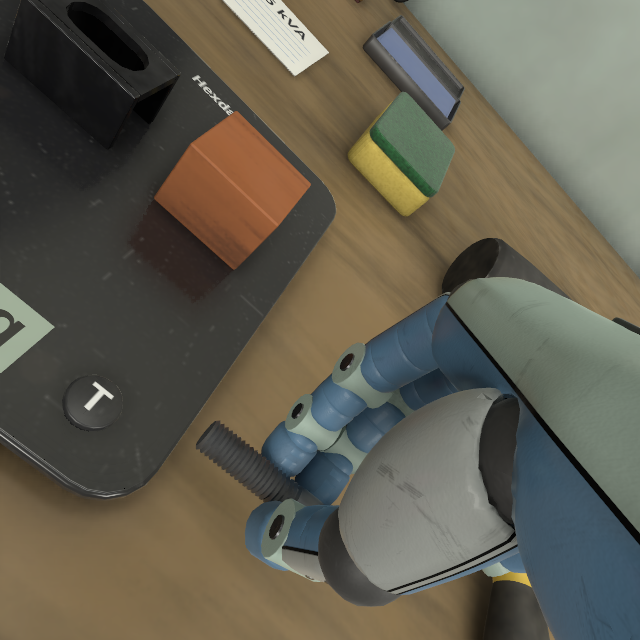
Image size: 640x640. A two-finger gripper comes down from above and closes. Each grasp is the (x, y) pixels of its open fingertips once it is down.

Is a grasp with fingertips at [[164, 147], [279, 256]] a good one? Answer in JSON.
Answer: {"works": true}

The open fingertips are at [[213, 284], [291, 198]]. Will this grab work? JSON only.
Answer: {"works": true}

